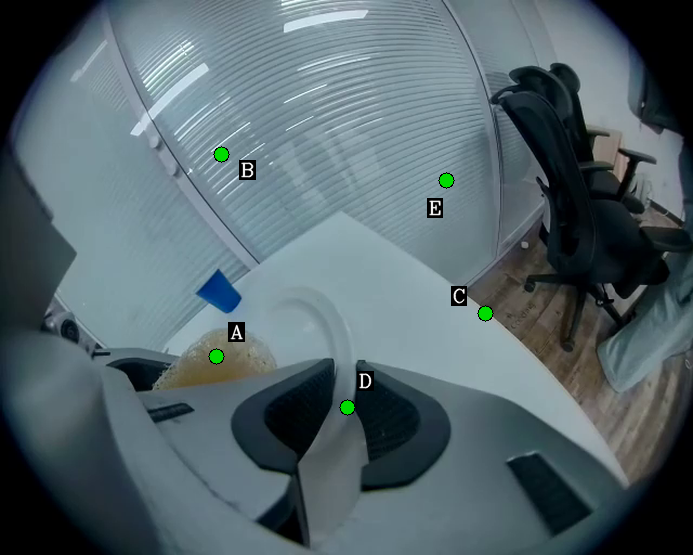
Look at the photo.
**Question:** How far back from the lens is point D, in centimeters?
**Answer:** 9.6 cm.

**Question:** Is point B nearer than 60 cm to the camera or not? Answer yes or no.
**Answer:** Yes.

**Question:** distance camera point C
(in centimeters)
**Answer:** 8.9 cm.

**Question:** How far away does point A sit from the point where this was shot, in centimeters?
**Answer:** 7.4 cm.

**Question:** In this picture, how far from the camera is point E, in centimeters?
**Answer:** 50.0 cm.

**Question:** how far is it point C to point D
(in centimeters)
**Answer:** 11.4 cm.

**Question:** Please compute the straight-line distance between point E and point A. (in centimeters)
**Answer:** 73.8 cm.

